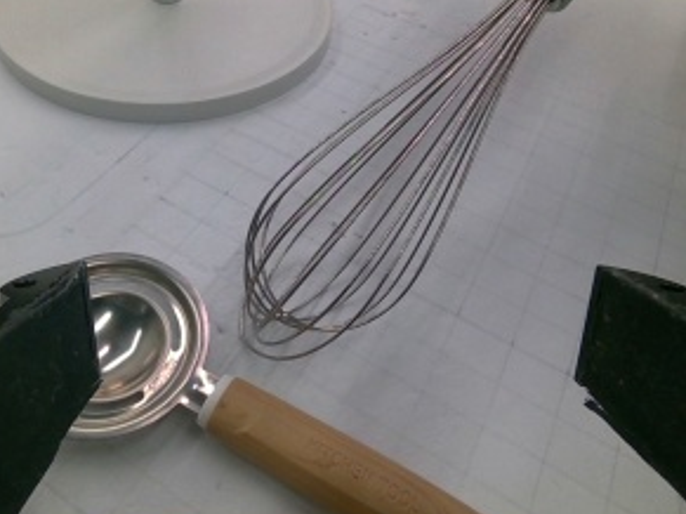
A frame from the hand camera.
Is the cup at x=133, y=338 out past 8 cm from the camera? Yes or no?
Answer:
Yes.
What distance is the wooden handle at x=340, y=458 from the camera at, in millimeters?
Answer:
~163 mm.
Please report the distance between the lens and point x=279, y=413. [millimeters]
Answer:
~166 mm.
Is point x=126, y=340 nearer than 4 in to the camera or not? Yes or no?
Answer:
No.
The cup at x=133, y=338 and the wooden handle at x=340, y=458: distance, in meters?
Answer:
~0.085 m.
